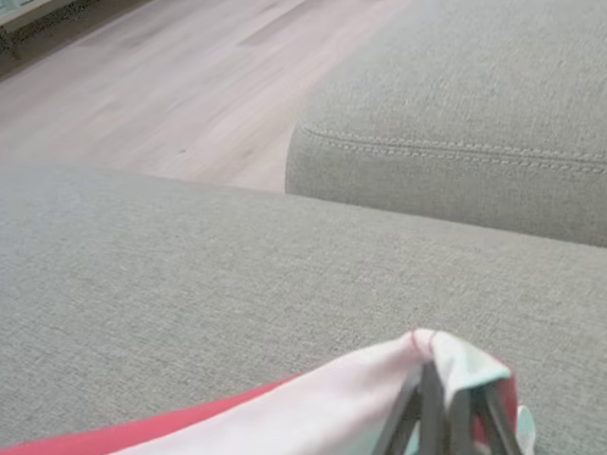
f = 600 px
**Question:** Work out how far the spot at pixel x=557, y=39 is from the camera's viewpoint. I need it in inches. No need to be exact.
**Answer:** Depth: 16 in.

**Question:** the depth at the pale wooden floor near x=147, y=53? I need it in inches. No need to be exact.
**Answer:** That's 80 in.

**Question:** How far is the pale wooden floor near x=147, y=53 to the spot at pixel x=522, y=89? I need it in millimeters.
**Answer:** Straight line: 1786 mm.

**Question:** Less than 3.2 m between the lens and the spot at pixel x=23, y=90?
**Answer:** yes

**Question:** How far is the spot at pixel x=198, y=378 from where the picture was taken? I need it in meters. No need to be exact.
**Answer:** 0.22 m.

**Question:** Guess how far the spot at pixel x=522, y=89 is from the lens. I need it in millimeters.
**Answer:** The spot at pixel x=522, y=89 sits about 395 mm away.

